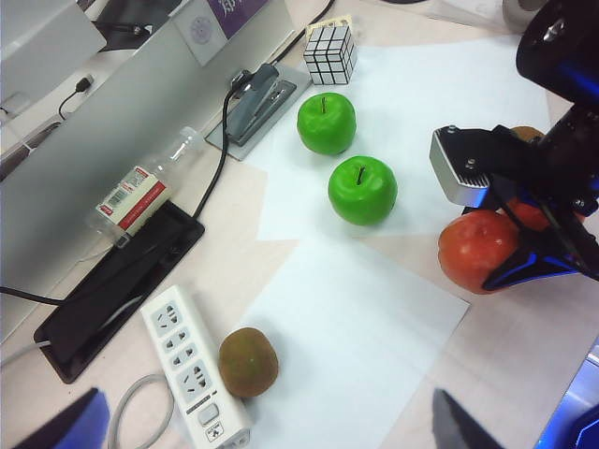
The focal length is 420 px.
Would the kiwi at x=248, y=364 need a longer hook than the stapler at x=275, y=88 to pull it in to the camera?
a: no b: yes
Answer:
a
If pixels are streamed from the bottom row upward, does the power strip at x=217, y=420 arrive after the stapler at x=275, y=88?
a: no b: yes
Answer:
a
